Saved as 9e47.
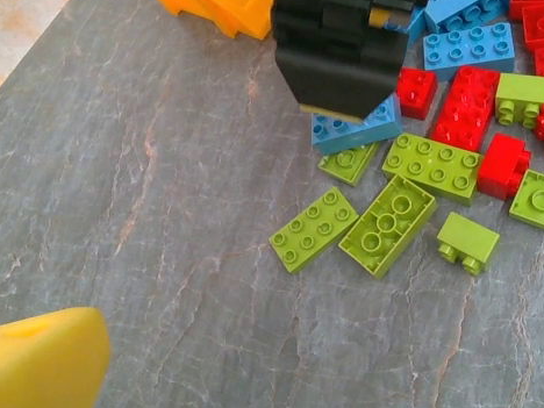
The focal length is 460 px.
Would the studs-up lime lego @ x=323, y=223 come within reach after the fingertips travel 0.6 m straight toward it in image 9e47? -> Yes
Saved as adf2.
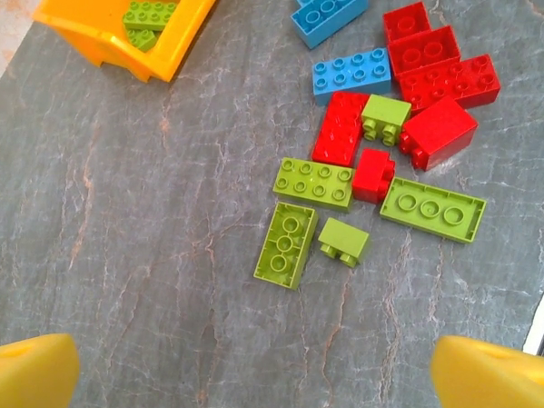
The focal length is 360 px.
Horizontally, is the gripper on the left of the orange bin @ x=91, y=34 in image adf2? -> No
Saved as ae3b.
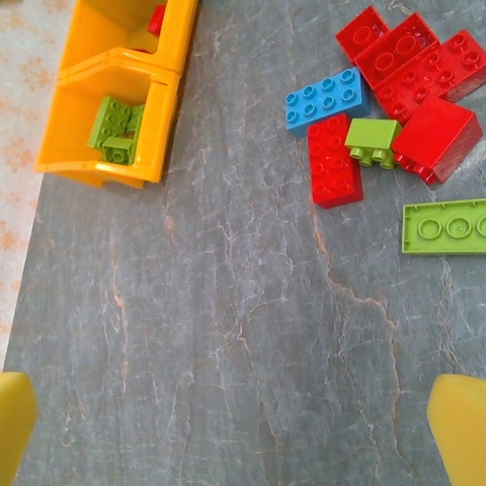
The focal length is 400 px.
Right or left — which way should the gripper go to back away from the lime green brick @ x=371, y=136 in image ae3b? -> Left
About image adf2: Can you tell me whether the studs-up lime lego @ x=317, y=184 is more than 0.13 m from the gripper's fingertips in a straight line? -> Yes
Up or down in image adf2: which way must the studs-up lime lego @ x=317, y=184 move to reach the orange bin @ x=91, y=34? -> Up
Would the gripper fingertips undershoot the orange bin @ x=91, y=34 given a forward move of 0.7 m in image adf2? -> No
